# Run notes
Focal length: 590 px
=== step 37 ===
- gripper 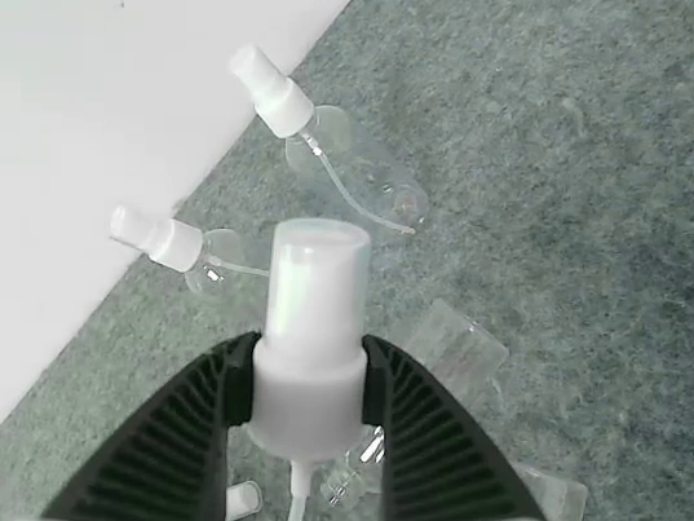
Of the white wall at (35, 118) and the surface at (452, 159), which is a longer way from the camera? the white wall at (35, 118)
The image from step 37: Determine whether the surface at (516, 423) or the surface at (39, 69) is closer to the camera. the surface at (516, 423)
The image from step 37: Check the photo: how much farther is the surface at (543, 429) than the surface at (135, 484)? 15.0 centimetres
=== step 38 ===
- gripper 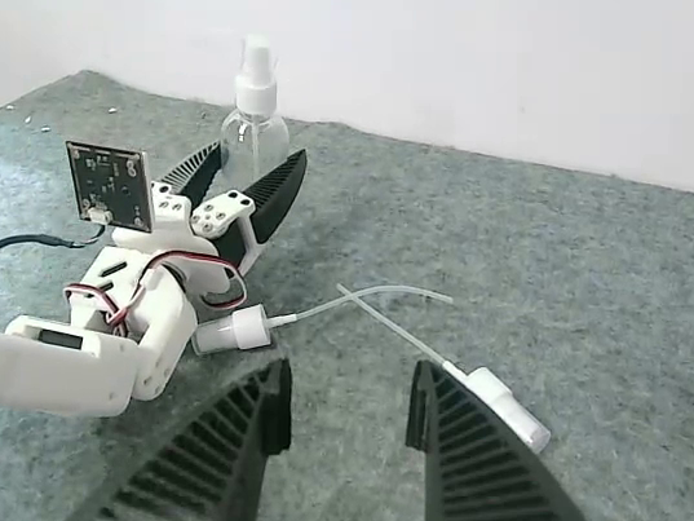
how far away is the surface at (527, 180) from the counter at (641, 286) 10.9 centimetres
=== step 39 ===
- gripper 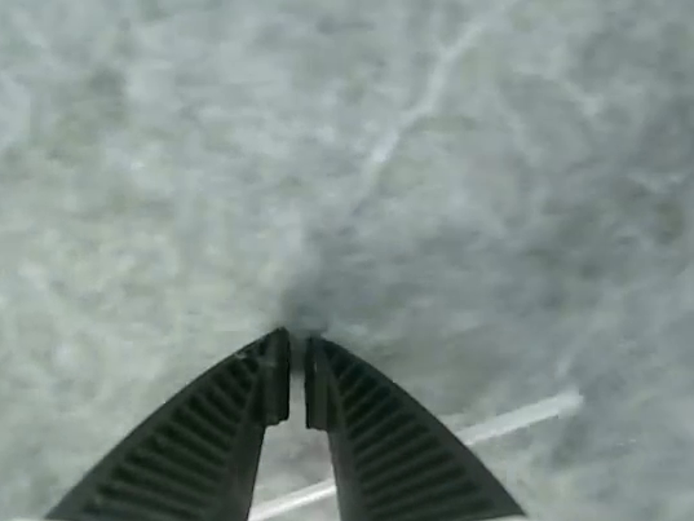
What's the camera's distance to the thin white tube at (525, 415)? 12.8 centimetres
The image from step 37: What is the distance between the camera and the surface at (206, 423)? 10.2 centimetres
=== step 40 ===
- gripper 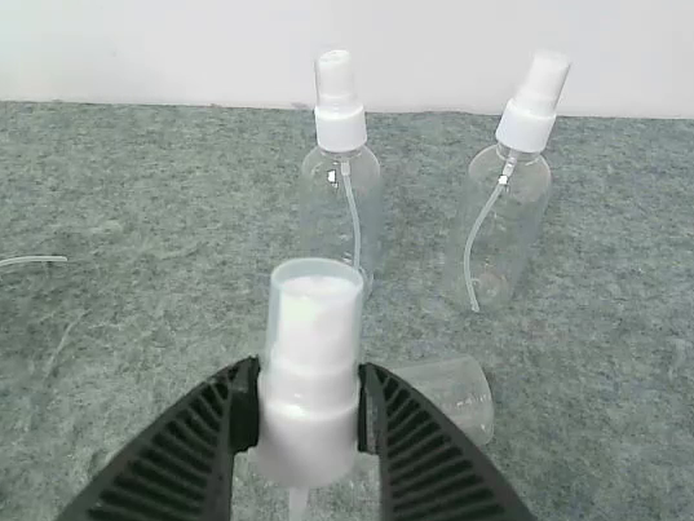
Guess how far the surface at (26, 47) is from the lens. 40.5 centimetres
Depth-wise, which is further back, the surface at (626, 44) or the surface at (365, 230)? the surface at (626, 44)
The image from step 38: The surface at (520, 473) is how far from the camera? 9.5 centimetres
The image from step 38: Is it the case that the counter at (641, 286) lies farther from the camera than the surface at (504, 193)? no
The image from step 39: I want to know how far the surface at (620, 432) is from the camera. 12.9 centimetres
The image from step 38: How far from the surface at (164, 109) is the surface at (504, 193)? 31.8 centimetres
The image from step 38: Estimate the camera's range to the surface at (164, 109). 52.6 centimetres
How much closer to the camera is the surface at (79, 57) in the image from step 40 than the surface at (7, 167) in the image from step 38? 6.8 centimetres
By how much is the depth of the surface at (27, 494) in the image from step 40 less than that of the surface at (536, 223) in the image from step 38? 11.0 centimetres
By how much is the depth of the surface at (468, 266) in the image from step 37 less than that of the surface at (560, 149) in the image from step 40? 9.7 centimetres
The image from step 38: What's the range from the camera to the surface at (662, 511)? 23.0 centimetres
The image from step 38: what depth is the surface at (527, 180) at 39.1 centimetres
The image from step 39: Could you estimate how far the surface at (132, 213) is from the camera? 11.3 centimetres
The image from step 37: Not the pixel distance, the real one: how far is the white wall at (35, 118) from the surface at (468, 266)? 29.1 centimetres
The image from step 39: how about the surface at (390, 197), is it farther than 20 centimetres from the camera no
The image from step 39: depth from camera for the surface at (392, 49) 10.5 centimetres
